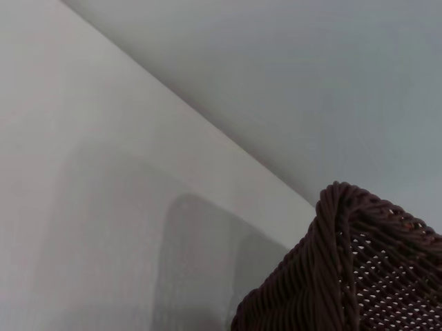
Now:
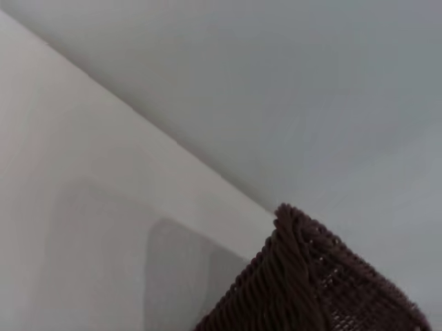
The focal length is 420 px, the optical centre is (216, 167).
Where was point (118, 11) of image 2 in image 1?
[193, 27]
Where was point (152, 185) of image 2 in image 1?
[217, 195]
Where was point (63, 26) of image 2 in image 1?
[142, 41]
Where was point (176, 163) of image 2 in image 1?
[238, 172]
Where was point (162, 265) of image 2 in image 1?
[226, 274]
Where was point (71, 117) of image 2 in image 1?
[147, 129]
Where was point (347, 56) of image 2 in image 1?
[419, 72]
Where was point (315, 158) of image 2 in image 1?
[377, 170]
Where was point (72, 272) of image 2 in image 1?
[148, 279]
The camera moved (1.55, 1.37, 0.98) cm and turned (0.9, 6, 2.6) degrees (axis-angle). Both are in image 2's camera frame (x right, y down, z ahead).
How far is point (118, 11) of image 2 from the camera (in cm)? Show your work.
Same point in image 1: (193, 27)
Lens distortion: small
With the camera's turn undone = (193, 27) rotated by (-0.9, -6, -2.6) degrees = (142, 35)
Disparity in x = 142 - 118 = 24 px
Pixels from centre = 142 - 216 = -74 px
Depth = (focal length · move right - pixels from centre · move ahead) / disparity = (420 · 1.55 - (-74) · 0.98) / 24 = (651 - (-72.52)) / 24 = 723.52 / 24 = 30.1 cm
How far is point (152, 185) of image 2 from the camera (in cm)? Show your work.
Same point in image 1: (217, 195)
Lens distortion: small
With the camera's turn undone = (217, 195) rotated by (-0.9, -6, -2.6) degrees = (174, 203)
Disparity in x = 174 - 152 = 22 px
Pixels from centre = 174 - 216 = -42 px
Depth = (focal length · move right - pixels from centre · move ahead) / disparity = (420 · 1.55 - (-42) · 0.98) / 22 = (651 - (-41.16)) / 22 = 692.16 / 22 = 31.5 cm
